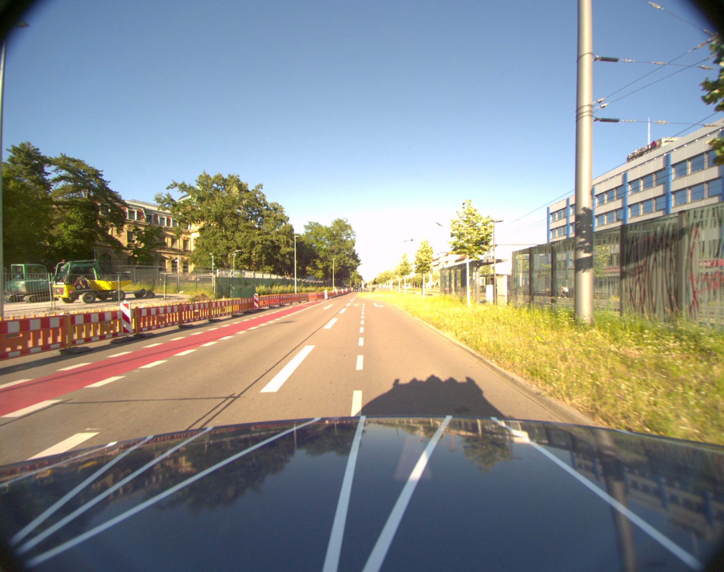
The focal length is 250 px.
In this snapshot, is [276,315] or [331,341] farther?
[276,315]

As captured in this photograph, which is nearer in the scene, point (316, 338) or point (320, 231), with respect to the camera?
point (316, 338)

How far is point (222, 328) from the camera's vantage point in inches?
454

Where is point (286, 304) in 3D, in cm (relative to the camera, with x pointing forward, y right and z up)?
(2667, -804, -167)

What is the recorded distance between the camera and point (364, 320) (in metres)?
12.7

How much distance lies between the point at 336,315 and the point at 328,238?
194ft

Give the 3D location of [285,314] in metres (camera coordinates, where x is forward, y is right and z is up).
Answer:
(17.29, -5.32, -1.71)

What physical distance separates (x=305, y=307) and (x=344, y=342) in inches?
581

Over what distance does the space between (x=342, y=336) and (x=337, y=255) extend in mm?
65241

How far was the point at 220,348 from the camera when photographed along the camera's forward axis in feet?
24.9

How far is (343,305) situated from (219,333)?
526 inches

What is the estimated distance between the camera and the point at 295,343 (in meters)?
7.86

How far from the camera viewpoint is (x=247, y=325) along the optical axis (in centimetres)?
1239

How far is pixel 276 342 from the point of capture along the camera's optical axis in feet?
26.7

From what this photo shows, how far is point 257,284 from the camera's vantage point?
30.5 m

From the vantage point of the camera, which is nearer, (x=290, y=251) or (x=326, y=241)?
(x=290, y=251)

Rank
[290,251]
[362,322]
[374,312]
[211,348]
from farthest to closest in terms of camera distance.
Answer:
1. [290,251]
2. [374,312]
3. [362,322]
4. [211,348]

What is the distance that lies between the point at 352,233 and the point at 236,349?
7515 centimetres

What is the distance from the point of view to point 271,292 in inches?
1160

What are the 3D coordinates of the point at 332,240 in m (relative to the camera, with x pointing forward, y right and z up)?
(72.31, -8.70, 13.69)

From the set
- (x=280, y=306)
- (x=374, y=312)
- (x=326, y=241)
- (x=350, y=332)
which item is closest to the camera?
(x=350, y=332)

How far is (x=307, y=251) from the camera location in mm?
69000

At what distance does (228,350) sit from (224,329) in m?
4.64
